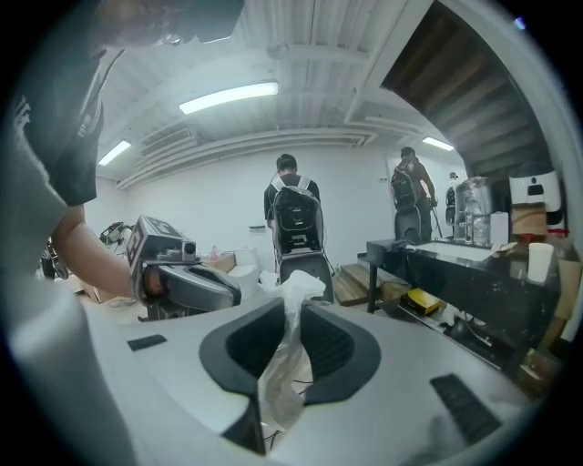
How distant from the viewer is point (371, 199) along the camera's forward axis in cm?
233.8

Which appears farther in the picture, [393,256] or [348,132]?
[348,132]

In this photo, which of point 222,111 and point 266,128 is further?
point 266,128

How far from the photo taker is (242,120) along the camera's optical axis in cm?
179.3

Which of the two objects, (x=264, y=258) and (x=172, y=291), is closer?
(x=172, y=291)

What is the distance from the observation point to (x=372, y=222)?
7.738 feet

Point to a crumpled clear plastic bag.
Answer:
[290,315]

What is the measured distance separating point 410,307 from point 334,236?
1.718 m

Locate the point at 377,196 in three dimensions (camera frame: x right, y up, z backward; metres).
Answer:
(1.635, 0.704, -2.333)

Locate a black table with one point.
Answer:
(456, 264)

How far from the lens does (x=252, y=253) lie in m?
2.167

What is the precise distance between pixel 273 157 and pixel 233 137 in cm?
77.2

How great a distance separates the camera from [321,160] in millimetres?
2306

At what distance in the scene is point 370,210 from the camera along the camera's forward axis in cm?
234.8

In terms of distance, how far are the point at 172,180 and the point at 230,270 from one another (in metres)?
2.416

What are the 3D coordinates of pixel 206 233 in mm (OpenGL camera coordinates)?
(-1620, -5, -2397)

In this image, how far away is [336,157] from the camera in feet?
7.543

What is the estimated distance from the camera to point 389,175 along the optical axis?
7.556ft

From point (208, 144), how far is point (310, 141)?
174.8 centimetres
